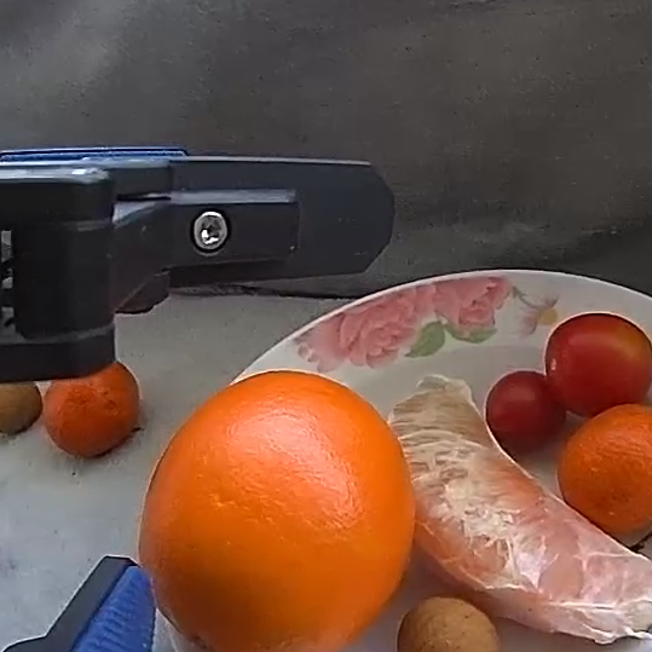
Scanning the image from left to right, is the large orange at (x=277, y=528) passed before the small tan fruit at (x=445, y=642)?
yes

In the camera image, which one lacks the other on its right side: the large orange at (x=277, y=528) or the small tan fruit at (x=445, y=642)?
the small tan fruit

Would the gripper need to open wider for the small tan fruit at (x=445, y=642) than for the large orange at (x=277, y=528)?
no

